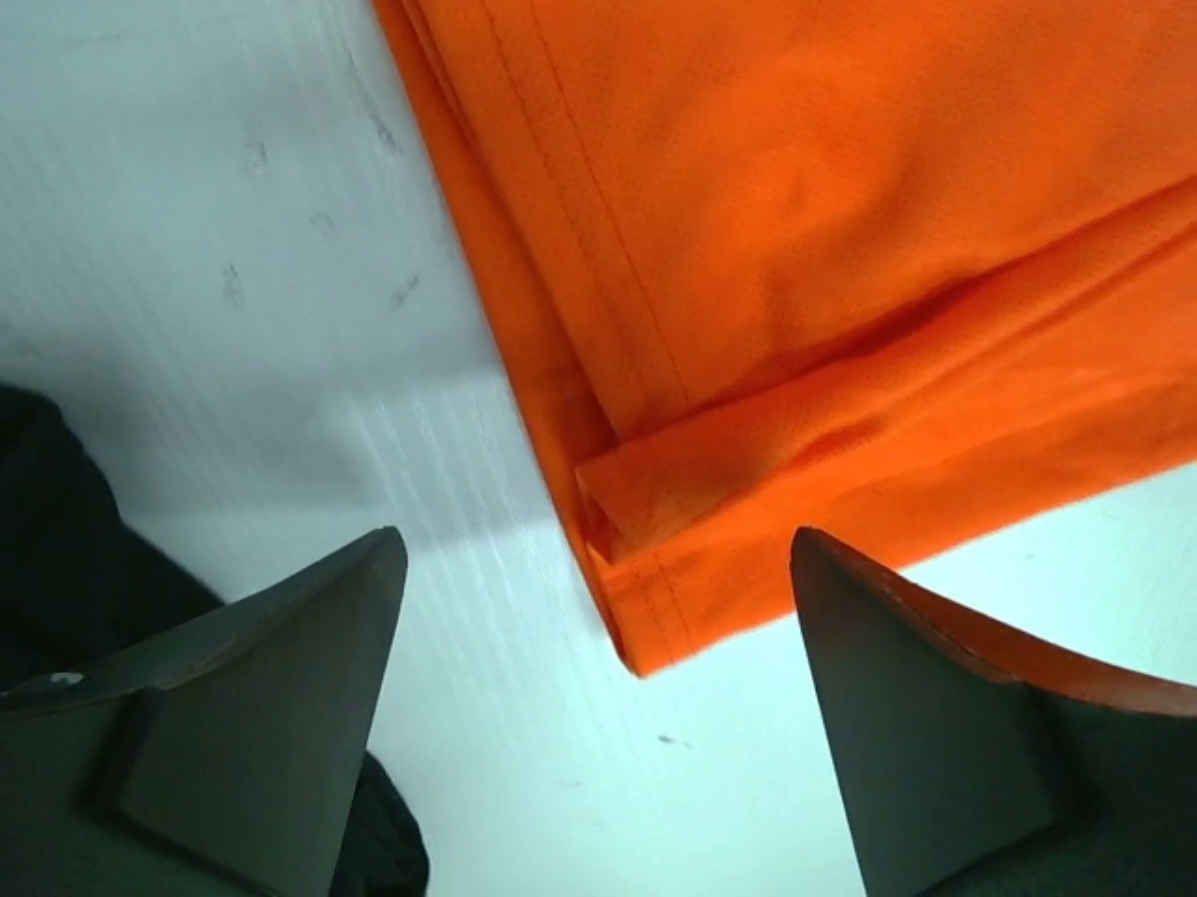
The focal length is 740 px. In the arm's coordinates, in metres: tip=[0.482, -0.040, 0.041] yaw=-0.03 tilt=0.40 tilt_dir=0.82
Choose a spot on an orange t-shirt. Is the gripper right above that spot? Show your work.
Orange t-shirt: at (842, 270)
Where the gripper would land: (573, 494)
Offset right in the picture ~ 0.056 m
Offset up in the picture ~ 0.048 m
Picture right, in the arm's axes = (cos(yaw), sin(yaw)) = (cos(-0.03), sin(-0.03)) = (1.000, -0.030)
Picture up, in the arm's axes = (-sin(yaw), cos(yaw)) = (0.030, 1.000)
Move = offset right * picture right + offset up * picture up = 0.056 * (1.000, -0.030) + 0.048 * (0.030, 1.000) = (0.057, 0.046) m
Goal = tip + move = (0.482, -0.040) + (0.057, 0.046) = (0.539, 0.006) m
Distance to move = sqrt(0.057**2 + 0.046**2) = 0.073 m
Lined up (within 0.02 m)? 0.073 >= 0.02, so no
